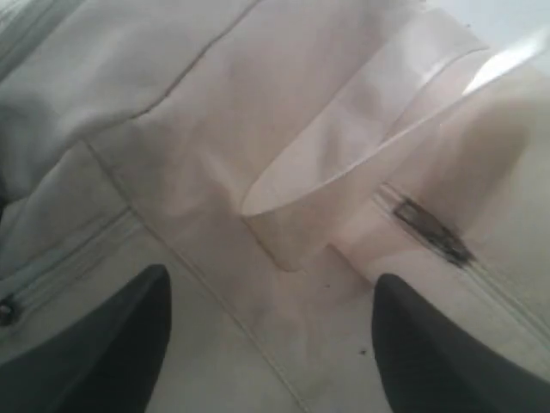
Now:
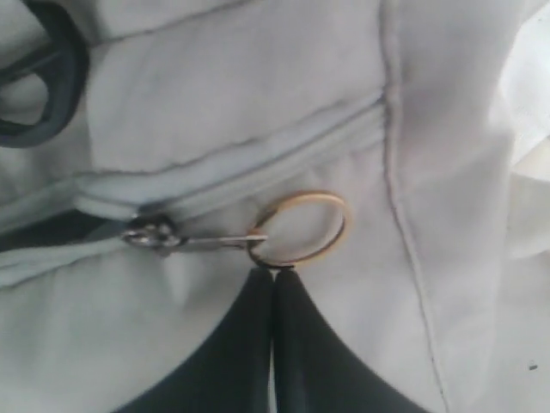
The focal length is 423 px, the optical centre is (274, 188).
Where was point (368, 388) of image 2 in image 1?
on the gripper
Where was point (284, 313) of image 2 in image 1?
on the gripper
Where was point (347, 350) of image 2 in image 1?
on the gripper
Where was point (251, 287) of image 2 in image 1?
on the gripper
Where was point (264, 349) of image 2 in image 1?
on the gripper
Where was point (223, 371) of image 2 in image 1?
on the gripper
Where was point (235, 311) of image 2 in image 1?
on the gripper
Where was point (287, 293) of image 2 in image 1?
on the gripper
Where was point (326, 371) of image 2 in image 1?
on the gripper
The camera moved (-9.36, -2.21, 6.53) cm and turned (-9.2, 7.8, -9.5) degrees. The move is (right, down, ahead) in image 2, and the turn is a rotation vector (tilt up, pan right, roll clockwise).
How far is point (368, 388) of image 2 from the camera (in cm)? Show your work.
In image 1: it moves with the camera, so can't triangulate
Depth ≈ 6.6 cm
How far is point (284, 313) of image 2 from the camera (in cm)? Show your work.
In image 1: it moves with the camera, so can't triangulate
Depth ≈ 9.2 cm
